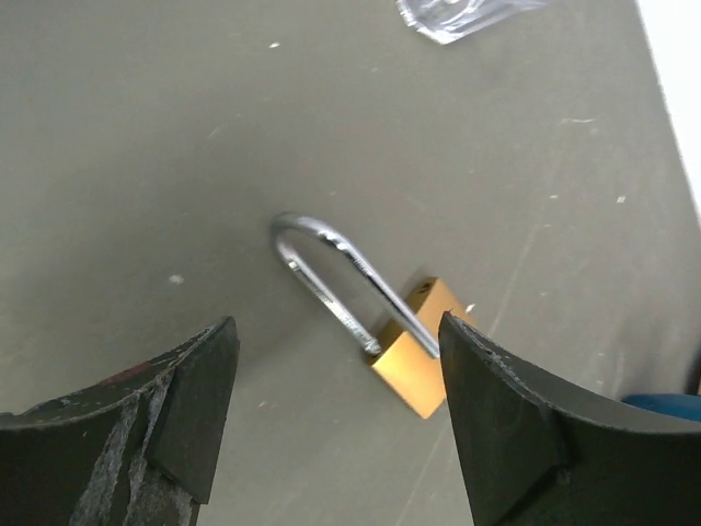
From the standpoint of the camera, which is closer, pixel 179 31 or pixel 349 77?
pixel 179 31

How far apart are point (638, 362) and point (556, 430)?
1.172 ft

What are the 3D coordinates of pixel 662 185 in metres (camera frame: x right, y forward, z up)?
(0.276, 0.376, 0.072)

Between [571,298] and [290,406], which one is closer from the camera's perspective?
[290,406]

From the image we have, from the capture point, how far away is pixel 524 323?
0.899 ft

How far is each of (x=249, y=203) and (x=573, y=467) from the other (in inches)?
5.81

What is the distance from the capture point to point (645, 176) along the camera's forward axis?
359 millimetres

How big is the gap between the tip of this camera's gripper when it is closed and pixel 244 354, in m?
0.051

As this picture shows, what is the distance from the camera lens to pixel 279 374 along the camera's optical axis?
0.185 meters

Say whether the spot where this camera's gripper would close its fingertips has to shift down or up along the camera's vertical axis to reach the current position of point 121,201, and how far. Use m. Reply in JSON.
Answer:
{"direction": "up", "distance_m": 0.044}

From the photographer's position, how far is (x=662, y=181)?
0.376 meters

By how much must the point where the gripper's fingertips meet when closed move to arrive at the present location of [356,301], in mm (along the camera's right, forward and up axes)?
(7, 57, 3)

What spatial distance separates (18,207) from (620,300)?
0.383m

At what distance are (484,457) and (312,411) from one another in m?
0.106

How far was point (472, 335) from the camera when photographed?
0.405ft

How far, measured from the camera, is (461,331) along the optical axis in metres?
0.127

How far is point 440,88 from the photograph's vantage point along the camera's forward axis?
0.233 m

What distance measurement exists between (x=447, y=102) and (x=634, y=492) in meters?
0.218

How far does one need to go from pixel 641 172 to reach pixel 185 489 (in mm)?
403

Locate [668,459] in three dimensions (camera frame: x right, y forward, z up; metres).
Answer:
(0.035, 0.047, -0.022)

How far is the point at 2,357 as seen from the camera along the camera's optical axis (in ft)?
0.443

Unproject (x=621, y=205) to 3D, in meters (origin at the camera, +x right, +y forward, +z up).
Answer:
(0.216, 0.339, 0.049)

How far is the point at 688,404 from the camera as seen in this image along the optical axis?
30.2 centimetres

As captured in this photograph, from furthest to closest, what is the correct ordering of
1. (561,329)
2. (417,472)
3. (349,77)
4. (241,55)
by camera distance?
(561,329) → (417,472) → (349,77) → (241,55)

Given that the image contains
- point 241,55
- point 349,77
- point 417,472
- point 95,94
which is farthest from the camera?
point 417,472

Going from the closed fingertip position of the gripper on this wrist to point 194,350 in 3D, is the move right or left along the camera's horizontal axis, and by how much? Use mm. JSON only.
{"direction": "left", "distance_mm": 36}

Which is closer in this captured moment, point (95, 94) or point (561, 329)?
point (95, 94)
